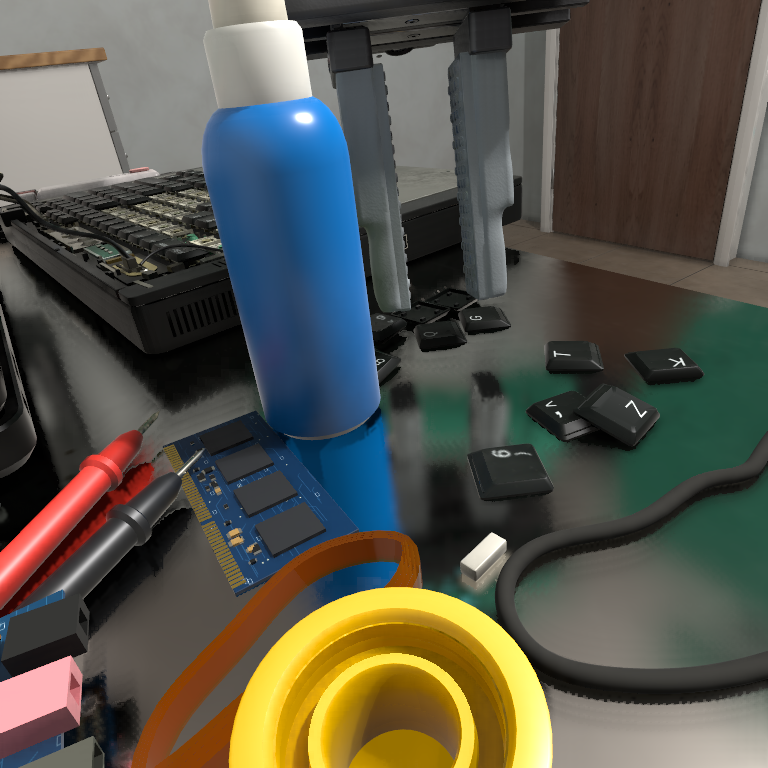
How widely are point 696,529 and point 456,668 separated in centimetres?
6.7

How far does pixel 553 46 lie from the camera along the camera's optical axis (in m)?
2.362

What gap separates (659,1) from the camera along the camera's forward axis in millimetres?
1982

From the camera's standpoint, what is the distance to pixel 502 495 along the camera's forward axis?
0.441 feet

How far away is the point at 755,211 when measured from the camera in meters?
2.069

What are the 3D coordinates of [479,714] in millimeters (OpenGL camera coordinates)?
(13, -46, -78)

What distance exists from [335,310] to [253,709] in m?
0.094

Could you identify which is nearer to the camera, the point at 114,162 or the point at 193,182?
the point at 193,182

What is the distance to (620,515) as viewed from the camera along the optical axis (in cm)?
12.6

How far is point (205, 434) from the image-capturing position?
0.170 meters

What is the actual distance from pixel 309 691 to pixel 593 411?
0.103 m

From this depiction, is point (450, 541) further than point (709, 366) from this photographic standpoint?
No

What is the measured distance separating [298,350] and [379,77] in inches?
3.45

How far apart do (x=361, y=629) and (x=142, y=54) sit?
7.610ft

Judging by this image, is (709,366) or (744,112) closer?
(709,366)

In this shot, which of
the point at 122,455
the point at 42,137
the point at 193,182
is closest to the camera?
the point at 122,455

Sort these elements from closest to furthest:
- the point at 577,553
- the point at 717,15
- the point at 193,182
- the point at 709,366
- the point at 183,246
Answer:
the point at 577,553
the point at 709,366
the point at 183,246
the point at 193,182
the point at 717,15

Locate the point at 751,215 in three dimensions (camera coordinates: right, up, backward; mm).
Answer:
(1363, 625, -2085)

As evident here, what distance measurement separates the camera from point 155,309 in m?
0.218

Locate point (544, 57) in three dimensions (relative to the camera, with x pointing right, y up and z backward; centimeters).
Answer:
(72.7, 148.0, -254.9)

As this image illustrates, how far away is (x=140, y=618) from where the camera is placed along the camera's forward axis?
4.54 inches

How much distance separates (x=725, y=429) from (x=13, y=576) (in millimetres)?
174

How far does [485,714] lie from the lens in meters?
0.078
